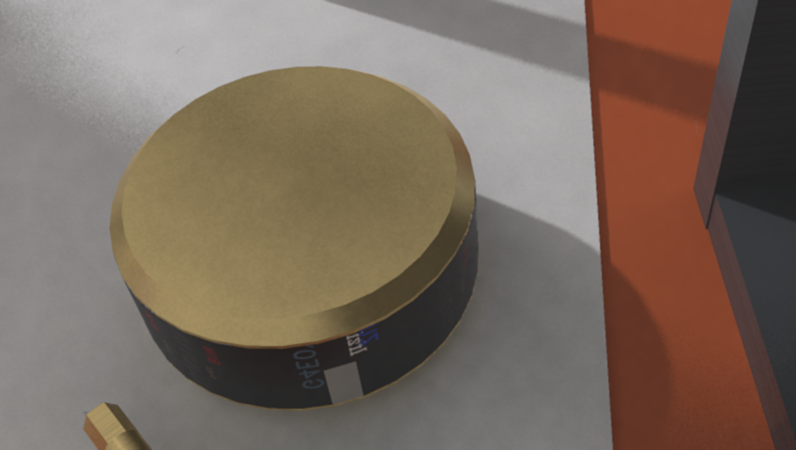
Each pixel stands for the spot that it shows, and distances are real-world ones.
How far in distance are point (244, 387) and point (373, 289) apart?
39 millimetres

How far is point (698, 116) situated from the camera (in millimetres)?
287

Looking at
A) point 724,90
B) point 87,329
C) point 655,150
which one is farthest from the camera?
point 655,150

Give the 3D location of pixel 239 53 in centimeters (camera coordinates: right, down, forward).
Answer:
(-4.9, -5.3, 31.8)

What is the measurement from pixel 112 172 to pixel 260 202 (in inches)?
3.07

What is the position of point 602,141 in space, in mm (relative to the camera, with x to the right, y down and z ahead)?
(57, -23, 284)

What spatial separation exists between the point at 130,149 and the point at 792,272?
18.1 cm

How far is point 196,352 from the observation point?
0.221m

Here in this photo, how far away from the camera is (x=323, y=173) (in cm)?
23.4

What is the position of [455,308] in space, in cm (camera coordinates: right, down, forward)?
(1.3, 1.9, 23.6)

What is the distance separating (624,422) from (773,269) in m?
0.050

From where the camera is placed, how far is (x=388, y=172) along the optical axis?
0.233 meters

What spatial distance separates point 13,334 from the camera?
10.10 inches

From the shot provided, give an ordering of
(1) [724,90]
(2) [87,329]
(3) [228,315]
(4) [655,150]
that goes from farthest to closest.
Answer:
(4) [655,150], (2) [87,329], (1) [724,90], (3) [228,315]

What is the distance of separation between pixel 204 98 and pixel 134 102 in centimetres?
6.2

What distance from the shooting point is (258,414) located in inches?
9.29

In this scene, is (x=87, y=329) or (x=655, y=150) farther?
(x=655, y=150)

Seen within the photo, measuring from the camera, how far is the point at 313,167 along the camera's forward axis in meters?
0.236

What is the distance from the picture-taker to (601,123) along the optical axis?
288 mm

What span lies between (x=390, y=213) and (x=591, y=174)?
73 millimetres

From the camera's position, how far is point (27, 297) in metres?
0.264

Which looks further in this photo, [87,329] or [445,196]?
[87,329]

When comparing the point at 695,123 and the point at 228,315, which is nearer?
the point at 228,315
